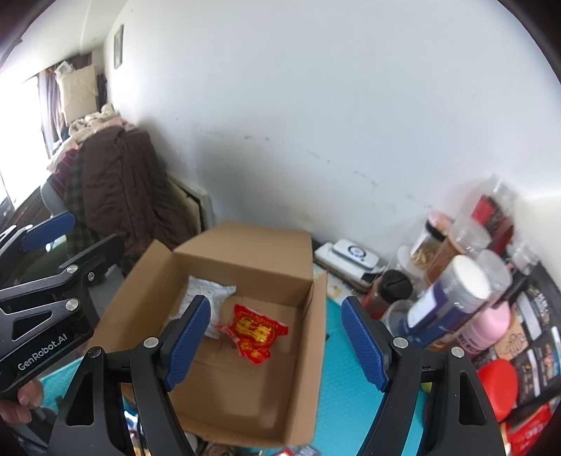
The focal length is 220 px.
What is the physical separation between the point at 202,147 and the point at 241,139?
0.734 ft

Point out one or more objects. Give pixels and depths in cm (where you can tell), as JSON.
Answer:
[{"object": "red snack packet", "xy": [254, 334], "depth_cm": 28.9}, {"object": "white snack packet", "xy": [206, 294]}, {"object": "open cardboard box", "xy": [242, 382], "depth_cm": 26.2}, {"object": "red lid", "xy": [498, 385]}]

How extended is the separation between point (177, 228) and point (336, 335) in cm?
68.1

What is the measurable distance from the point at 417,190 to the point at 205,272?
0.390 meters

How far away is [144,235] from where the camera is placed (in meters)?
0.676

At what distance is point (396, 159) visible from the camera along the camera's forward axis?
0.312m

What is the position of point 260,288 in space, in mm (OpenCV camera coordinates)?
(-26, 79, 345)

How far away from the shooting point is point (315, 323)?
0.244 metres

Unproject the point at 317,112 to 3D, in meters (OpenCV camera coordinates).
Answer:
(0.080, -0.247, 0.364)

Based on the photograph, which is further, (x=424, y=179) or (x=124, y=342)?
(x=424, y=179)

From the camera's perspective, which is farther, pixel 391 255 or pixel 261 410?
pixel 391 255

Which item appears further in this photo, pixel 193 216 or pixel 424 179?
pixel 193 216

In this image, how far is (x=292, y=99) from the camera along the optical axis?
0.379m

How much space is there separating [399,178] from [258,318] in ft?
1.091

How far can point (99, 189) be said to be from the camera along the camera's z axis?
495mm

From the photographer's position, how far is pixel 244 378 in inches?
10.53

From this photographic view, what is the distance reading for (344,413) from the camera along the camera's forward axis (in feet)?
0.759

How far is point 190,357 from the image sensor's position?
0.076 meters
